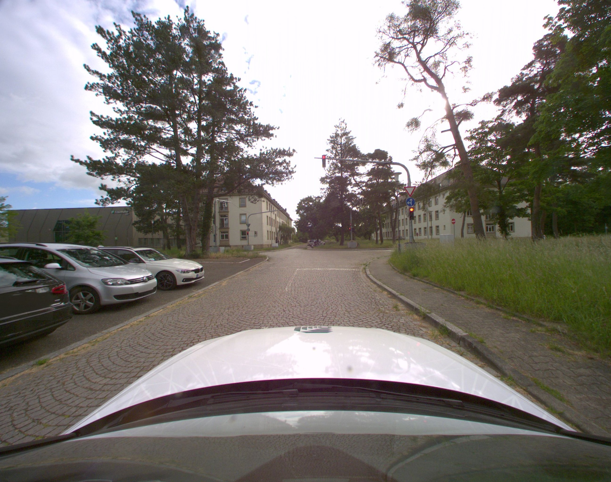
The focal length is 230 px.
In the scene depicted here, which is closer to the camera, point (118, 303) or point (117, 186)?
point (118, 303)

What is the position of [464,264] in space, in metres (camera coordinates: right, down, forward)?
(4.27, 0.68, 6.31)

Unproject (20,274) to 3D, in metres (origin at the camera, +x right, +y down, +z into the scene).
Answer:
(-4.12, 0.49, 3.26)

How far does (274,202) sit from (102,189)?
156 ft

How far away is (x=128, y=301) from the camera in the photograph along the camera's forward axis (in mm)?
5538

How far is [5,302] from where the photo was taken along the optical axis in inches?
117

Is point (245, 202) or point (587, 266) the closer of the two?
point (587, 266)

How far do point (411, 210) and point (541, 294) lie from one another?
7032 centimetres

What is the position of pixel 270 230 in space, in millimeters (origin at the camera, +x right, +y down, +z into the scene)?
(-9826, -2361, 57265)

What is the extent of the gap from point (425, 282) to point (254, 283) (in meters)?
5.90

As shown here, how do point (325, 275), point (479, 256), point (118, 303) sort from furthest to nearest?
1. point (325, 275)
2. point (479, 256)
3. point (118, 303)

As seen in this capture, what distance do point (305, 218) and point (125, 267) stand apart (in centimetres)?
4980

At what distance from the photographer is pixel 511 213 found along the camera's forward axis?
915 inches

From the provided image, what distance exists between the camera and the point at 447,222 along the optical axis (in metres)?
49.9

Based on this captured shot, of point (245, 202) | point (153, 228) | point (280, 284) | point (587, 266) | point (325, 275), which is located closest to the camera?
point (587, 266)

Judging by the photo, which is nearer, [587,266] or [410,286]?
[587,266]

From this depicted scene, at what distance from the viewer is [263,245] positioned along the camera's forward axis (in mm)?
48978

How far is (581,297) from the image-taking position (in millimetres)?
3530

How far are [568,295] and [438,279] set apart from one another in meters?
3.08

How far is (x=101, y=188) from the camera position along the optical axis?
14.1m

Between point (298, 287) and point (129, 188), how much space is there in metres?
17.8

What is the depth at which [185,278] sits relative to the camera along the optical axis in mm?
7877

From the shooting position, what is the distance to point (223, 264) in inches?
627
